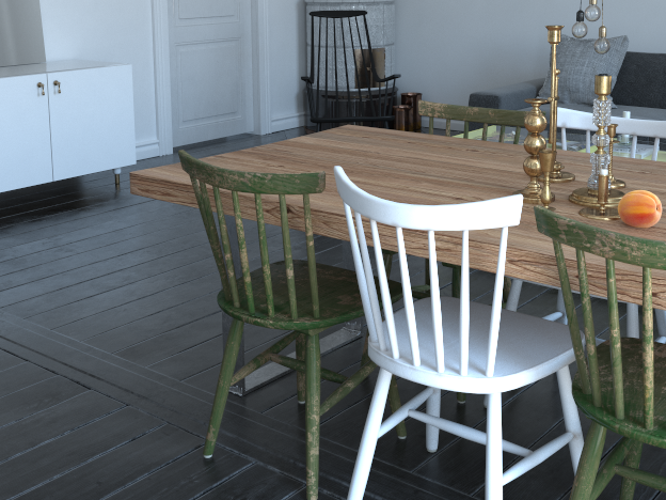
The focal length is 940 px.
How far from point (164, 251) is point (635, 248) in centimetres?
301

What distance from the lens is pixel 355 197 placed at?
197 cm

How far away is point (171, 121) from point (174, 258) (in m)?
2.51

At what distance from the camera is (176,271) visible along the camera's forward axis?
160 inches

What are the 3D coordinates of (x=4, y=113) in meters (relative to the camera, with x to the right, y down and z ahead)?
(-1.75, -0.72, 4.92)

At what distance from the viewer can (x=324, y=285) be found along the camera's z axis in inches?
100.0

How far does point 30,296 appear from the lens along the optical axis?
3.79m

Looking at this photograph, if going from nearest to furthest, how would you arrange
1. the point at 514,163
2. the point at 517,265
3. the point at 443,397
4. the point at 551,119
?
the point at 517,265, the point at 551,119, the point at 514,163, the point at 443,397

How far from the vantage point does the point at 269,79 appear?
23.8 feet

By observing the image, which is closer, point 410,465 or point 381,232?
point 381,232

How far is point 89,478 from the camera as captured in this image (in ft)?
8.14

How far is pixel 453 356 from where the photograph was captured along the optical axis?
2.10 meters

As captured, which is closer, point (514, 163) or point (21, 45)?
point (514, 163)

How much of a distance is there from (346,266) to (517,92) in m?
3.12

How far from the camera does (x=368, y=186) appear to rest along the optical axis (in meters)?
2.46

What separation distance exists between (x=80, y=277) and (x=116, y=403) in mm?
1255

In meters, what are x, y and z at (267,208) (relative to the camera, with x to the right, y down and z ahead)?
(-0.16, -0.10, 2.32)

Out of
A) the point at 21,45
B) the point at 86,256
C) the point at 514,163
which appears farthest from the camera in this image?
the point at 21,45

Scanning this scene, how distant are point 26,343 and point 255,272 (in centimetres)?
111

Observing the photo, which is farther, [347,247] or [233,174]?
[347,247]

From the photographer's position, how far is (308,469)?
2364mm

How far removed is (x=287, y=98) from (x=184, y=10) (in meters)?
1.29

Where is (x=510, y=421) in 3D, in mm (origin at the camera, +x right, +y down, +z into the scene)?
(503, 480, 2773)
